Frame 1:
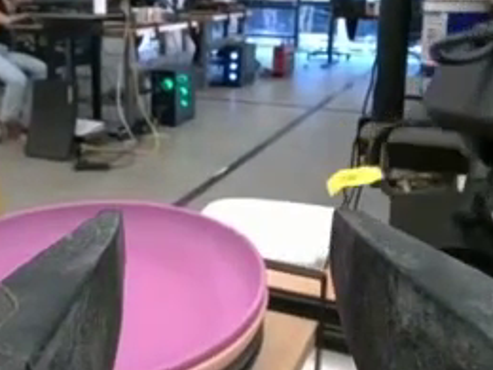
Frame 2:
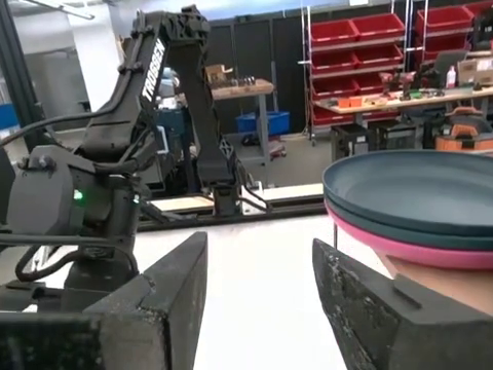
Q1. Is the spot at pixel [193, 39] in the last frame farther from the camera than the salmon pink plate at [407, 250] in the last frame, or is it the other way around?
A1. the spot at pixel [193, 39] in the last frame

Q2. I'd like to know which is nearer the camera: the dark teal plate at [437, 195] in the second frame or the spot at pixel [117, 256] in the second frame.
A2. the spot at pixel [117, 256] in the second frame

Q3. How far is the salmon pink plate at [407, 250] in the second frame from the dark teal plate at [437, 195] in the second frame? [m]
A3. about 0.14 metres

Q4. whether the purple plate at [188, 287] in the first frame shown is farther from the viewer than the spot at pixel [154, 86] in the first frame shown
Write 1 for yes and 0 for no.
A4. 0

